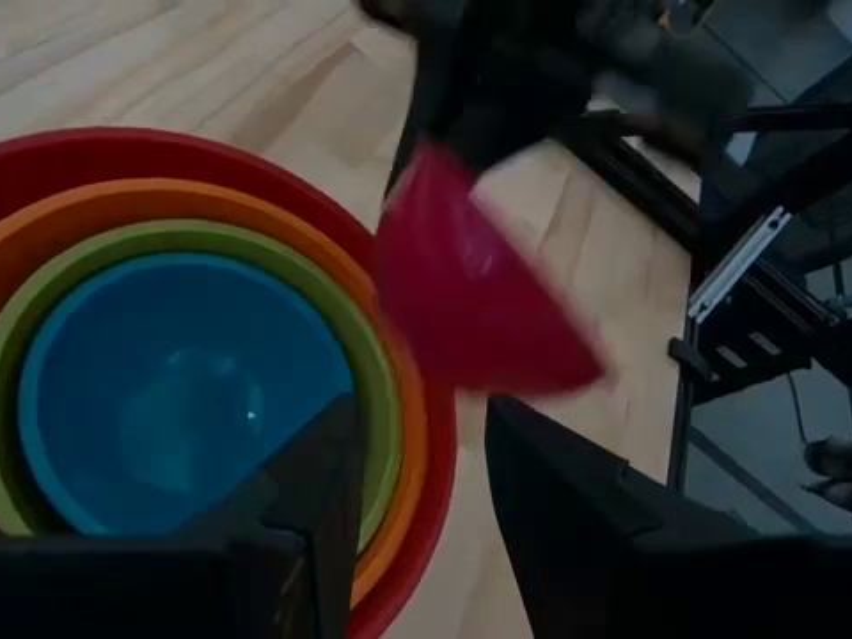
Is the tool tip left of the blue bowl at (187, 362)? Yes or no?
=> no
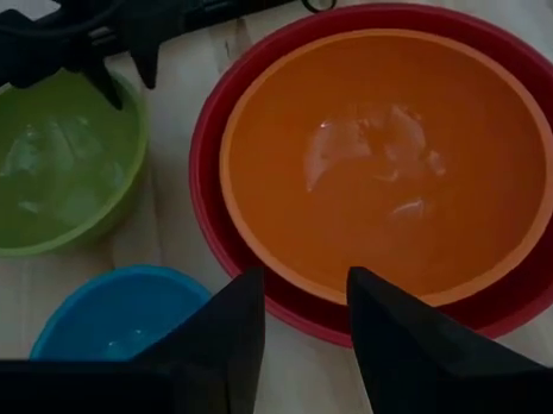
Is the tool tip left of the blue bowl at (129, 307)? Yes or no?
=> no
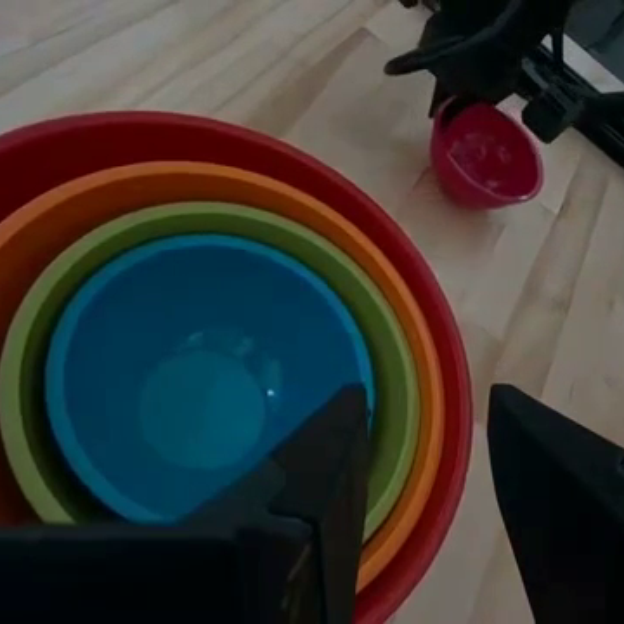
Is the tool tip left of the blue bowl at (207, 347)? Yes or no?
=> no
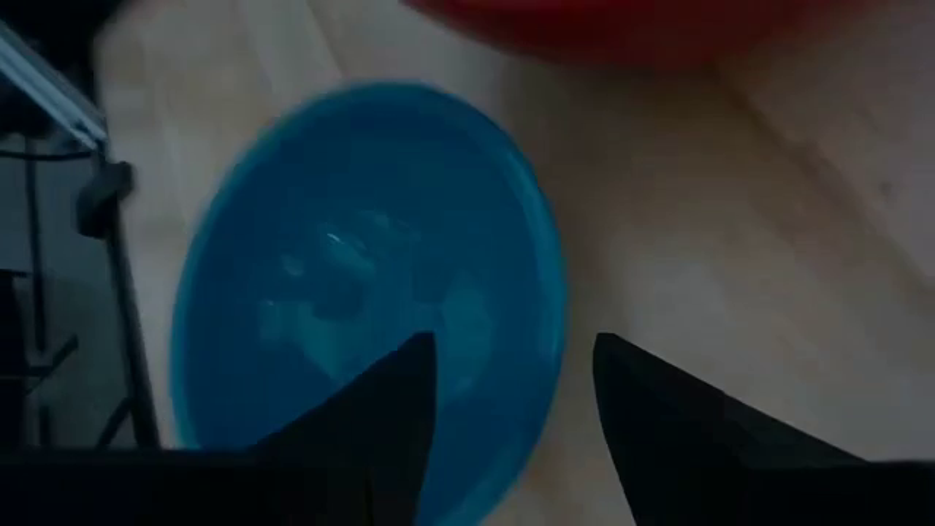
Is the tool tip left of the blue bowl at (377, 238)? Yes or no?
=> no
